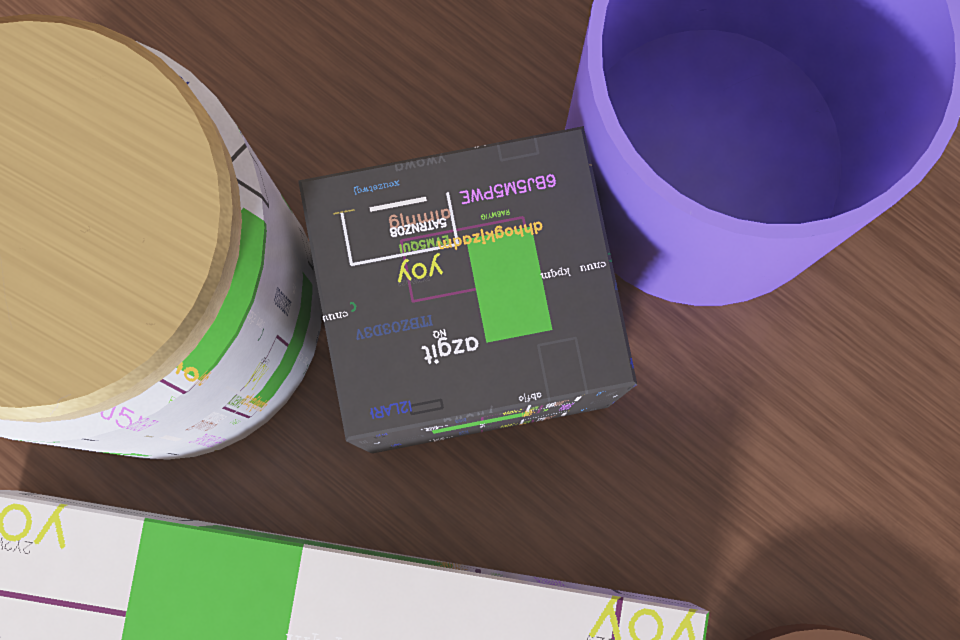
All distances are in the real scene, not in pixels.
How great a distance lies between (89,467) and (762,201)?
19.8 cm

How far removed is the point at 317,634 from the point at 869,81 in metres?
0.194

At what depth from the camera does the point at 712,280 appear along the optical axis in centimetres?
37.4

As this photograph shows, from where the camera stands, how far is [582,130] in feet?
1.118

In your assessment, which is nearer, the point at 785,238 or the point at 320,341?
the point at 785,238

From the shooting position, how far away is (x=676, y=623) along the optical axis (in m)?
0.371

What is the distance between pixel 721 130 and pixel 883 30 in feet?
0.226

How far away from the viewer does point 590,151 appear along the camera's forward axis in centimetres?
34.7

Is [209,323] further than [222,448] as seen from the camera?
No

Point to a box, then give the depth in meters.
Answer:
[467,291], 0.336 meters

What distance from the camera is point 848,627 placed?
0.407 meters

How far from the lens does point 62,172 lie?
28.2 cm

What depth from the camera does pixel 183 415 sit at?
1.046ft

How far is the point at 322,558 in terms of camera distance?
0.373 metres

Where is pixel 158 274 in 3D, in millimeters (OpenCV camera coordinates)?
(-59, -8, 280)

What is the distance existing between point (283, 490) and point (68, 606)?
0.067 meters

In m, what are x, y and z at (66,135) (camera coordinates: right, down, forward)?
(-0.077, -0.034, 0.283)

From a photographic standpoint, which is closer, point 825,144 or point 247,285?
point 247,285
